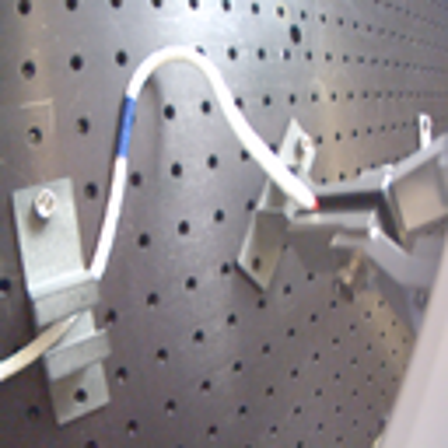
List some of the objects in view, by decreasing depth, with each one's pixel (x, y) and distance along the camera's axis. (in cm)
gray metal bracket: [260, 250]; 24.2 cm
gray metal bracket: [47, 229]; 16.1 cm

